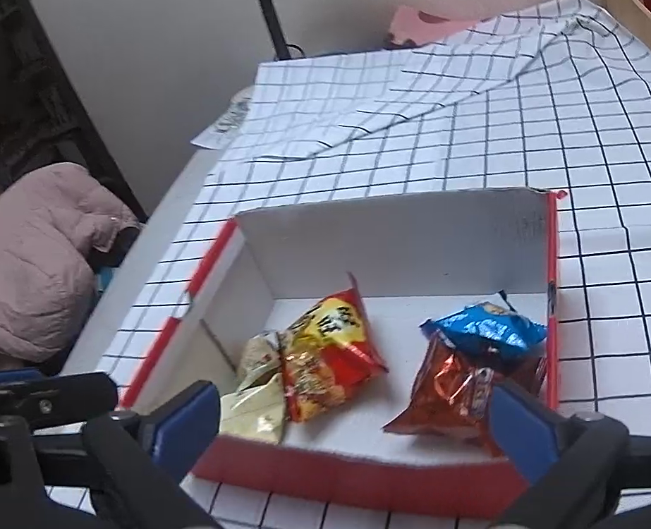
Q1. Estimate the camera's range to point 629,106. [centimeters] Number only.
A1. 58.6

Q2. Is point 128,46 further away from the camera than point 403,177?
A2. yes

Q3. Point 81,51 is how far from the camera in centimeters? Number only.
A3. 114.8

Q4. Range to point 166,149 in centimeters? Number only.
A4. 131.4

